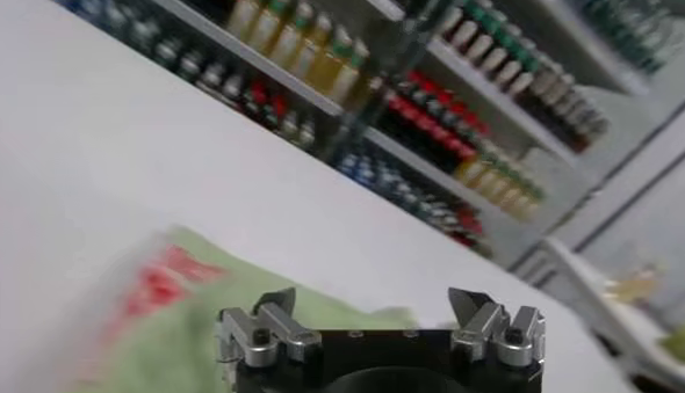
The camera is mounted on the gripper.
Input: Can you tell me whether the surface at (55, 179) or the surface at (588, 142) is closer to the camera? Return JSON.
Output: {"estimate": "surface at (55, 179)"}
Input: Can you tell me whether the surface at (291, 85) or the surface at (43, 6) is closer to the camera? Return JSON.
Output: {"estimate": "surface at (43, 6)"}
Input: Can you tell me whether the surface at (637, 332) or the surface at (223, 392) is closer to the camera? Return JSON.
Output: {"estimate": "surface at (223, 392)"}
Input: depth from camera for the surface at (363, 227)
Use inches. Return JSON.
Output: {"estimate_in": 21.3}
